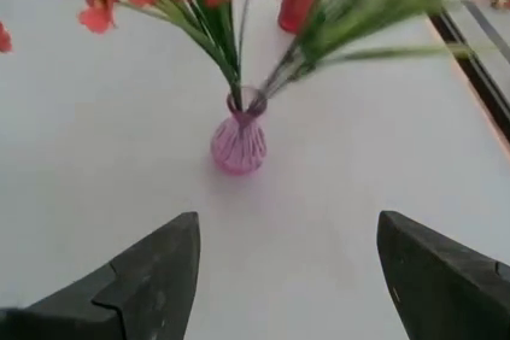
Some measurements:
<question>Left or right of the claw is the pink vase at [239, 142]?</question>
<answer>left</answer>
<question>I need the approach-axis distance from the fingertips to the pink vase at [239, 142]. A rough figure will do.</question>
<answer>about 29 centimetres</answer>
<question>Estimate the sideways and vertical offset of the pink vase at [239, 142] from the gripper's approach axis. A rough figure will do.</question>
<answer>3 centimetres left and 7 centimetres down</answer>
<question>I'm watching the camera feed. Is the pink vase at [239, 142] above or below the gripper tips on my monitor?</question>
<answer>above</answer>
